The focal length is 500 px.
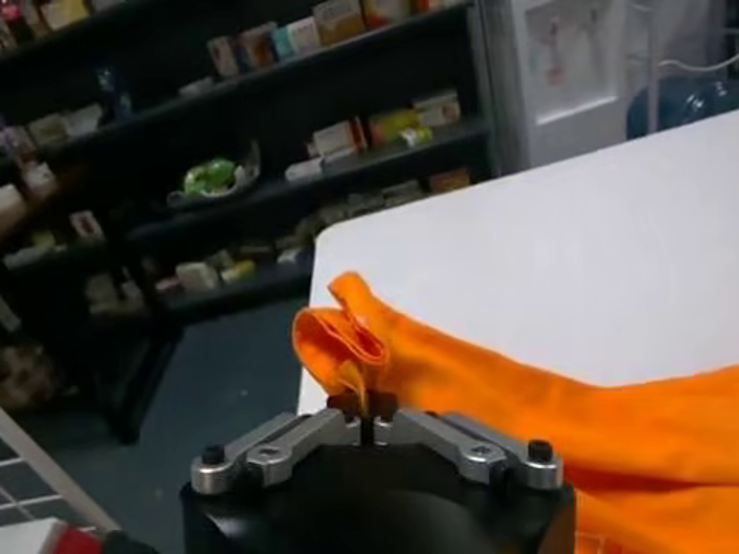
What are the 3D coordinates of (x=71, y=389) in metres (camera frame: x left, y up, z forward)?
(1.070, -0.401, 1.690)

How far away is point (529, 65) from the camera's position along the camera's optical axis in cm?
145.6

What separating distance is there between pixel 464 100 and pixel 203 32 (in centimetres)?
95.0

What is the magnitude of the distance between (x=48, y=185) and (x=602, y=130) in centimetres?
171.3

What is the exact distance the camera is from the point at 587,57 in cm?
147.2

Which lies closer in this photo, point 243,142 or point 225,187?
point 225,187

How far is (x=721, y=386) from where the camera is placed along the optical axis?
29.7 centimetres

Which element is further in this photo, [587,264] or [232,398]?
[232,398]

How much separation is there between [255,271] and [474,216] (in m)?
1.55

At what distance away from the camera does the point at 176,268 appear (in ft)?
6.43

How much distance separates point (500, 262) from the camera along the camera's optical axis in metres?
0.46

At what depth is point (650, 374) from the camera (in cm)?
32.3

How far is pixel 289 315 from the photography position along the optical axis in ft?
6.10

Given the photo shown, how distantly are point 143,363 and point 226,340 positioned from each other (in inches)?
12.42

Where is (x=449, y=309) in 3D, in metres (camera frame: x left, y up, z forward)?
(-0.067, -0.028, 0.431)

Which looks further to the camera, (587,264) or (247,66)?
(247,66)

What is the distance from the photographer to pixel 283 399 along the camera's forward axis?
1.51m

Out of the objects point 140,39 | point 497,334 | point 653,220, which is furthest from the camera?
point 140,39

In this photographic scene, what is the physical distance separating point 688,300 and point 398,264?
24.7cm

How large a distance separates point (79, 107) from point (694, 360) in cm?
194.5

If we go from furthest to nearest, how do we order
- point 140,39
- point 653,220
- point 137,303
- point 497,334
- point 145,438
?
point 137,303, point 140,39, point 145,438, point 653,220, point 497,334

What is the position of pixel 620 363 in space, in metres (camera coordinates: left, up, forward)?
(-0.165, -0.057, 0.336)

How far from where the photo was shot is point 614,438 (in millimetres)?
277
